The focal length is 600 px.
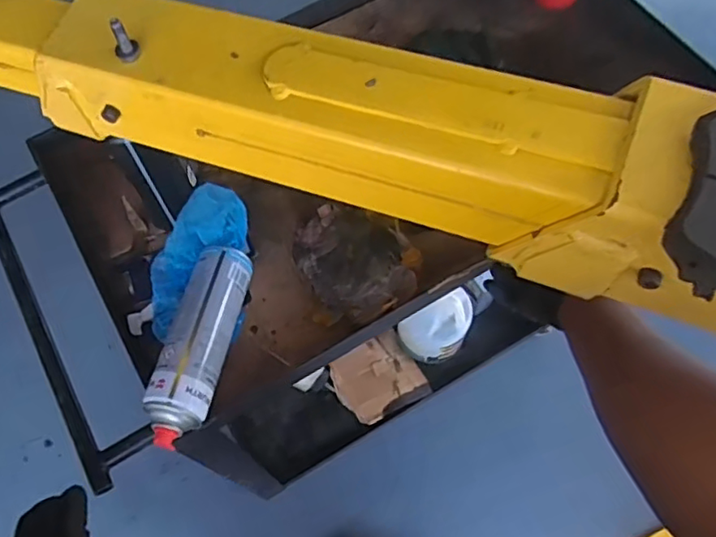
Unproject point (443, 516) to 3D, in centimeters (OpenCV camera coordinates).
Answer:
(18.3, 54.0, 130.4)

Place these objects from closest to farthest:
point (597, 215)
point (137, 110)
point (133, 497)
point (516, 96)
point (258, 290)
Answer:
point (597, 215), point (516, 96), point (137, 110), point (258, 290), point (133, 497)

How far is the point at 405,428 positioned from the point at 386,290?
0.739m

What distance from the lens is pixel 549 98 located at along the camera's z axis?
37.4 cm

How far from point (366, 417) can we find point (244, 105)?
3.490 feet

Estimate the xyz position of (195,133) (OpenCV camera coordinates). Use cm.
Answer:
(-11.6, -9.6, 41.6)

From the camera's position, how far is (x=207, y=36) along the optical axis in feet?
1.317

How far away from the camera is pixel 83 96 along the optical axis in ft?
1.376

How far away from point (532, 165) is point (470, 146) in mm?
37

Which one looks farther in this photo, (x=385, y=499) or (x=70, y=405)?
(x=385, y=499)

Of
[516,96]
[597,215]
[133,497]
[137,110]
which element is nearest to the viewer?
[597,215]

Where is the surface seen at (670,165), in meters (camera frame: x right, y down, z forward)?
(0.166, -0.055, 0.338)

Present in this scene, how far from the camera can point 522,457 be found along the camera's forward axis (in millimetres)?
1272

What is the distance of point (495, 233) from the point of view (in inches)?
16.05

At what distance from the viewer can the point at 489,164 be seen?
1.186 feet

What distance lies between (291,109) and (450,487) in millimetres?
1122

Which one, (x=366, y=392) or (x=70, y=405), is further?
(x=366, y=392)

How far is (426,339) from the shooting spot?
1266 mm

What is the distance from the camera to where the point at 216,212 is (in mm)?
669

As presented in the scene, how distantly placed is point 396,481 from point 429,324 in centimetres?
37.1

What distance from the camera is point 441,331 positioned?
4.136ft

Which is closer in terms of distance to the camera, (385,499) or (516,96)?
(516,96)

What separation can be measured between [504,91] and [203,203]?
391mm
